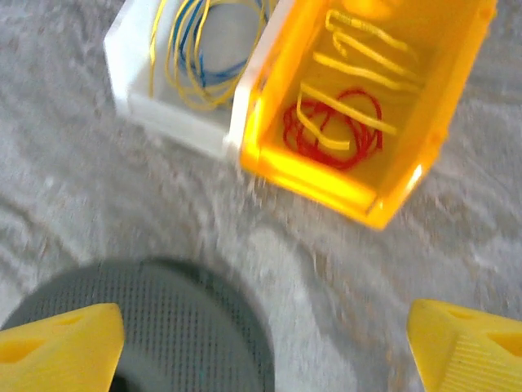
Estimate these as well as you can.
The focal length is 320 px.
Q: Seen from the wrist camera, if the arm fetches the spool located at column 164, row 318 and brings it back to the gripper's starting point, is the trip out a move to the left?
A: yes
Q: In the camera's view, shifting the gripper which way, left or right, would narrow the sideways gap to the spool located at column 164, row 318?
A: left
